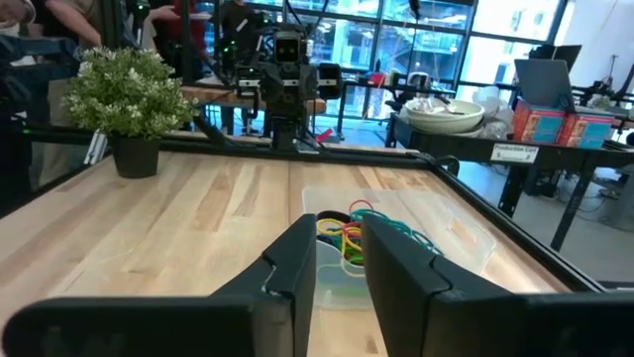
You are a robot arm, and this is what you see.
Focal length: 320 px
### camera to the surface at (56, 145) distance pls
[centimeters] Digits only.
72.1

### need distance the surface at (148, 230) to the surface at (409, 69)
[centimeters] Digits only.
468.3

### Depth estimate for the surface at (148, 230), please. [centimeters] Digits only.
42.6

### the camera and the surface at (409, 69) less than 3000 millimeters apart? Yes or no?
no

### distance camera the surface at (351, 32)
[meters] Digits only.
4.374

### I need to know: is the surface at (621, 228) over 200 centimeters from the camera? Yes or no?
yes

